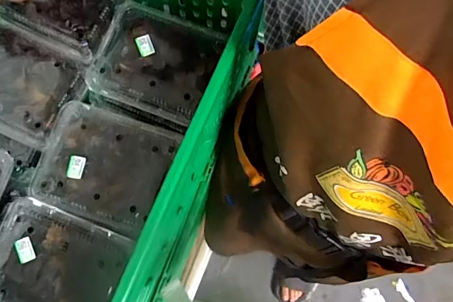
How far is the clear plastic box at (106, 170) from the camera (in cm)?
47.0
